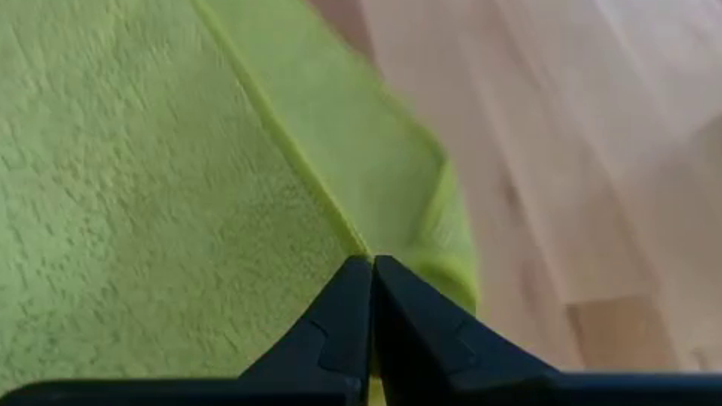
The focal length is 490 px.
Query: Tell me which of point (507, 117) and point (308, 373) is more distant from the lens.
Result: point (507, 117)
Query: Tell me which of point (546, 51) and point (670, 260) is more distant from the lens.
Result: point (546, 51)
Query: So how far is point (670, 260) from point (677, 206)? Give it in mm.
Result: 27 millimeters
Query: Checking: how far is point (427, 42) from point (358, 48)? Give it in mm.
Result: 34 millimeters
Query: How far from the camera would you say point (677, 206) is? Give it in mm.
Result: 205 millimeters
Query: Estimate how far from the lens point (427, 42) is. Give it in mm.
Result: 218 millimeters
